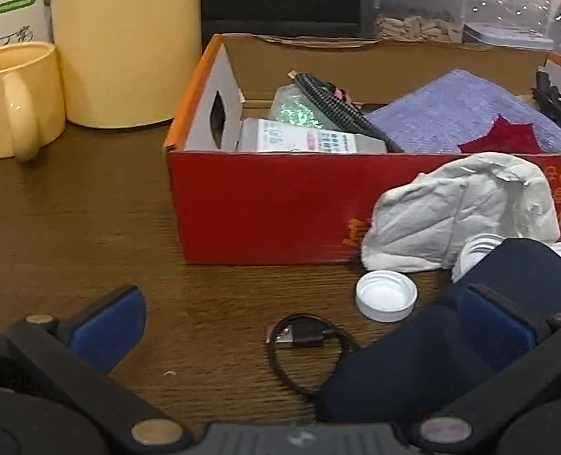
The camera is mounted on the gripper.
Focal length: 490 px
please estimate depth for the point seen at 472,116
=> 316 millimeters.
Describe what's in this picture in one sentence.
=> Two blue-padded gripper jaws are over a brown wooden table that holds an open red box of assorted items, a yellow mug, a white cap, a black cable and some fabric.
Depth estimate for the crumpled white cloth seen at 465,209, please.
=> 226 millimeters.
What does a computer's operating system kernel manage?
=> Hardware resources, such as memory and processor time.
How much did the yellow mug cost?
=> Can't tell from the photo.
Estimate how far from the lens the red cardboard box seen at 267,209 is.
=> 240 millimeters.
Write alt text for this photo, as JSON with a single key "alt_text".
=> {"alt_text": "A wooden table with an open box of odds and ends, a yellow mug and a short cable, seen between gripper jaws."}
